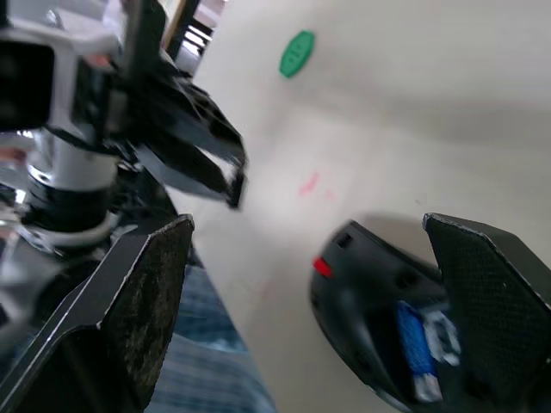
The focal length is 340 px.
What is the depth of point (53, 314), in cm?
5.8
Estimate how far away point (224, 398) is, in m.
0.66
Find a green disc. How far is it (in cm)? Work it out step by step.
Pixel: (297, 53)
Edge pixels: (284, 74), (310, 31)
Apparent span = √((310 - 284)² + (74 - 31)²) = 50 px
Actual span ≈ 4.5 cm
Depth = focal length · actual span / apparent span = 340 · 4.5 / 50 = 30.6 cm
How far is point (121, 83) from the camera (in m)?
0.15
